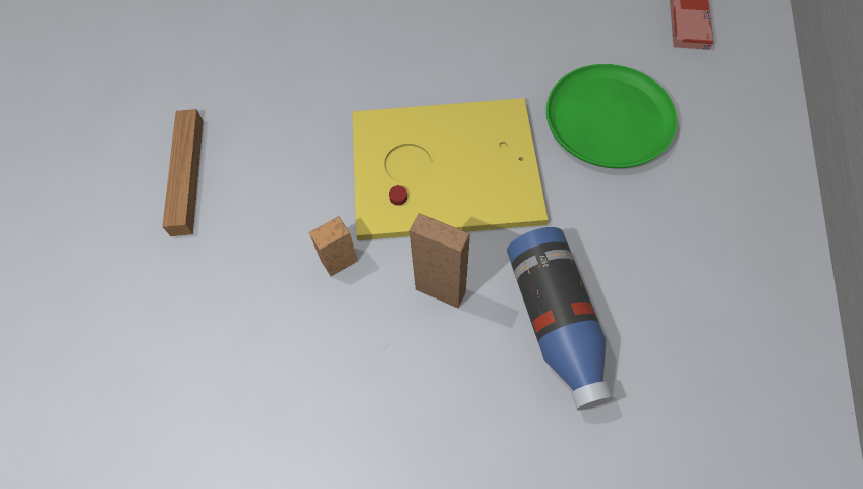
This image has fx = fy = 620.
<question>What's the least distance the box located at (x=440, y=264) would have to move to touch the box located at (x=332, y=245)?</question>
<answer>6 cm</answer>
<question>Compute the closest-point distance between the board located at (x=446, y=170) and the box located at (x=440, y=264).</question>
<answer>4 cm</answer>
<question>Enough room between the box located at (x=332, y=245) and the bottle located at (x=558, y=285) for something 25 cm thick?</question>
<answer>no</answer>
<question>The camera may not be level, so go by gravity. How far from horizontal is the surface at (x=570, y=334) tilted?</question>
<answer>14°</answer>
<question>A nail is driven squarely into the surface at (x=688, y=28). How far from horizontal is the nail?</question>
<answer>90°</answer>
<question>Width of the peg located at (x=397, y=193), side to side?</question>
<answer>2 cm</answer>
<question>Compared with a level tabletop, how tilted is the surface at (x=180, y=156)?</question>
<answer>0°</answer>
